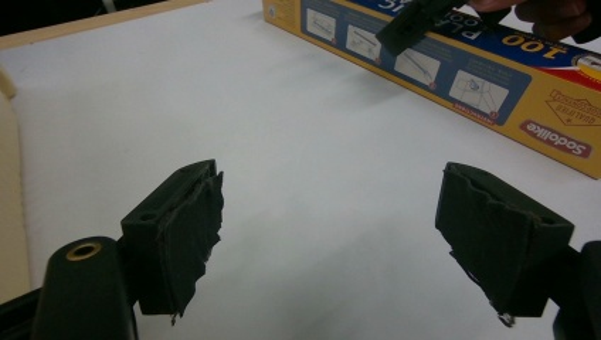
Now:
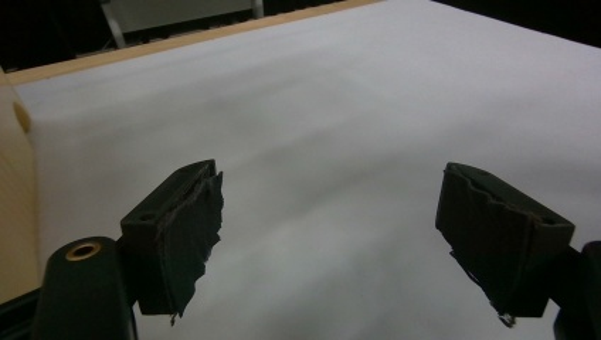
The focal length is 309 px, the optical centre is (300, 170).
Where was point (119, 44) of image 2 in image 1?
[109, 10]
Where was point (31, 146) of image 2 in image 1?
[16, 115]
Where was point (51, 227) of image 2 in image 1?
[40, 199]
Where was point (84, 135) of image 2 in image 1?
[72, 103]
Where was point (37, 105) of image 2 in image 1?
[20, 72]
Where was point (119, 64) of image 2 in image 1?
[108, 29]
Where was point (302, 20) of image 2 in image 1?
out of view
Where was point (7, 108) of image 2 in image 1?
out of view
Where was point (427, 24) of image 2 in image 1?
out of view
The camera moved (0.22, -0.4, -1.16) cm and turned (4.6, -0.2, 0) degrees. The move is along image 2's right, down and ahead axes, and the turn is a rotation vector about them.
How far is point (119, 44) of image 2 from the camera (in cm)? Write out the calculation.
Match in image 1: (109, 10)
Lens distortion: small
Without the rotation = (109, 10) rotated by (-4.6, 0.2, 0) degrees = (117, 41)
Disparity in y = 41 - 44 = -3 px, too small to triangulate
Depth by eye ≈ 148.4 cm
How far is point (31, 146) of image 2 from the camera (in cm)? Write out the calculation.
Match in image 1: (16, 115)
Lens distortion: small
Without the rotation = (16, 115) rotated by (-4.6, 0.2, 0) degrees = (21, 140)
Disparity in x = 21 - 31 = -10 px
Pixels from centre = 21 - 300 = -279 px
Depth = (focal length * move right - pixels from centre * move ahead) / disparity = (309 * 0.22 - (-279) * (-1.16)) / (-10) = (67.98 - 323.64) / (-10) = -255.66 / (-10) = 25.6 cm
